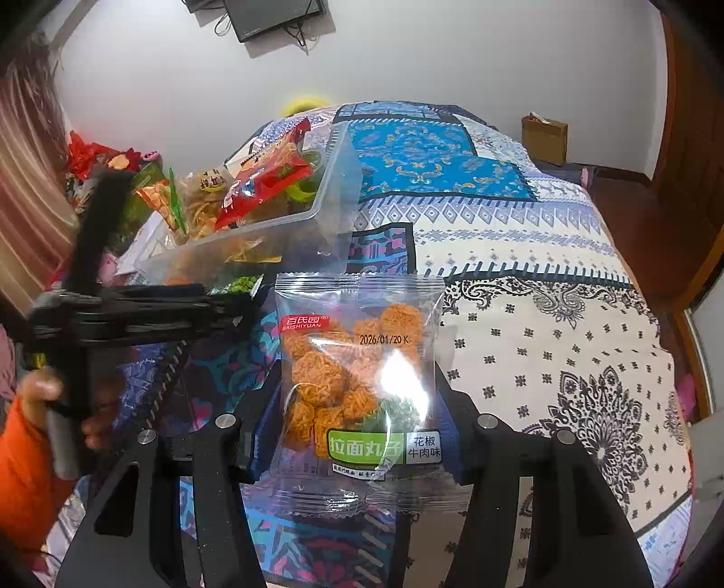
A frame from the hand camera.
- 3D distance between the point at (246, 310) and the point at (284, 514): 0.146 m
- 3D distance between the point at (370, 97) and the point at (290, 229): 1.227 m
- 3D distance between the point at (231, 457) and the point at (554, 146): 1.302 m
- distance camera to the point at (290, 229): 0.185 m
- estimated depth of the point at (246, 310): 0.203 m
- farther target (the point at (554, 146), the point at (452, 362)): the point at (554, 146)
